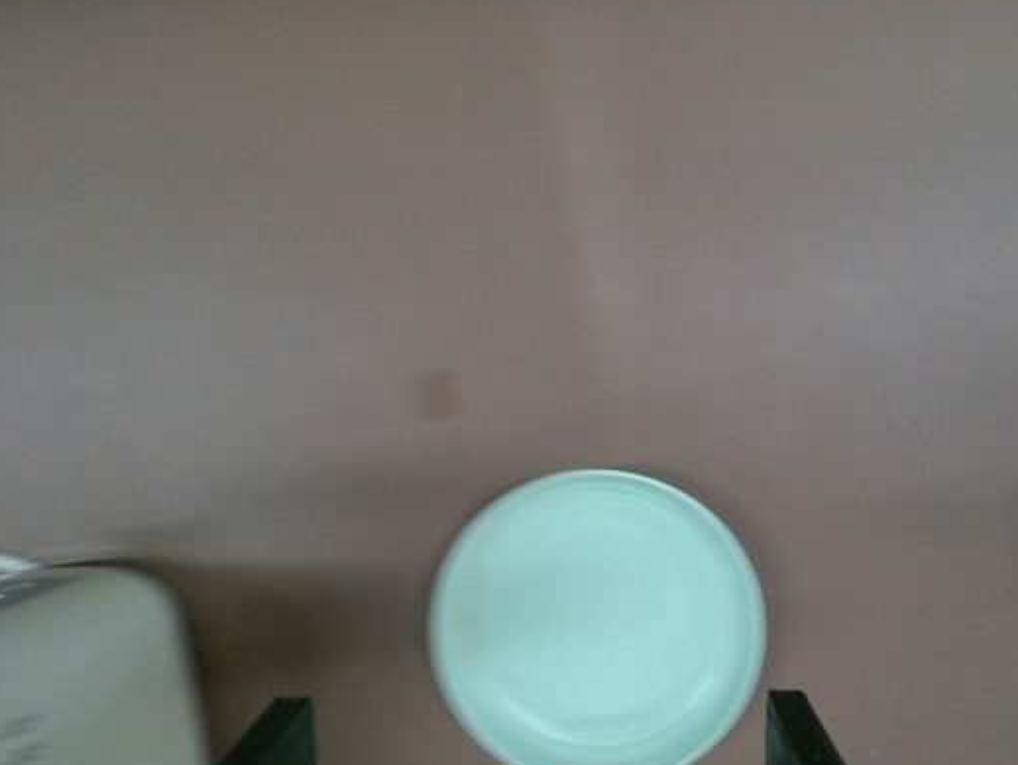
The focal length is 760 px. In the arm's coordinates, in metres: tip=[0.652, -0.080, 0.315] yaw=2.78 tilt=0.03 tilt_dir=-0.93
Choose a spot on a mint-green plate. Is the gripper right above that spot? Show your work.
Mint-green plate: pixel (598, 616)
Where the gripper would land: (589, 490)
Error right in the picture ~ 0.004 m
Error up in the picture ~ -0.081 m
Picture right, in the arm's axes = (cos(yaw), sin(yaw)) = (cos(2.78), sin(2.78)) = (-0.935, 0.354)
Picture up, in the arm's axes = (-sin(yaw), cos(yaw)) = (-0.354, -0.935)
Move = error right * picture right + error up * picture up = 0.004 * (-0.935, 0.354) + (-0.081) * (-0.354, -0.935) = (0.025, 0.077) m
Goal = tip + move = (0.652, -0.080) + (0.025, 0.077) = (0.677, -0.003) m
Distance to move = sqrt(0.025**2 + 0.077**2) = 0.081 m
Lined up (within 0.02 m)? 0.081 >= 0.02, so no
